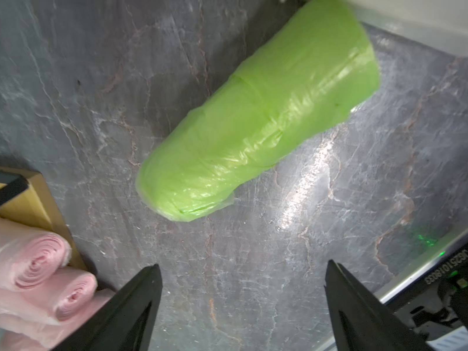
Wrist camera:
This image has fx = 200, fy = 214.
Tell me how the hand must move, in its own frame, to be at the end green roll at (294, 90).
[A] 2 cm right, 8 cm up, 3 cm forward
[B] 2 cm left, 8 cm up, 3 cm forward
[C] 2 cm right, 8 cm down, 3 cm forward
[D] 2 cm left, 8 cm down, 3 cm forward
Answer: A
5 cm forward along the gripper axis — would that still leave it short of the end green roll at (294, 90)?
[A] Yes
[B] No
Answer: B
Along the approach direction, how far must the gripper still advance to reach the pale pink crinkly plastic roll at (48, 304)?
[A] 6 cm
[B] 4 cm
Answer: A
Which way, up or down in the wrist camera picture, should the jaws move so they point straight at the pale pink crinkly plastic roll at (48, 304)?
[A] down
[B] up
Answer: A
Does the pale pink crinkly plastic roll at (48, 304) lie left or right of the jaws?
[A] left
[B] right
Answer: A
